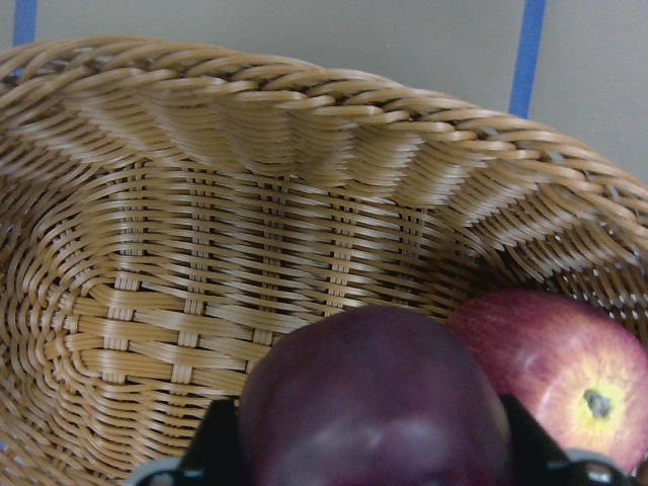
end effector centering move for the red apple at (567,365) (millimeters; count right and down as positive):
68, -18
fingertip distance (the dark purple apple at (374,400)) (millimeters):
51
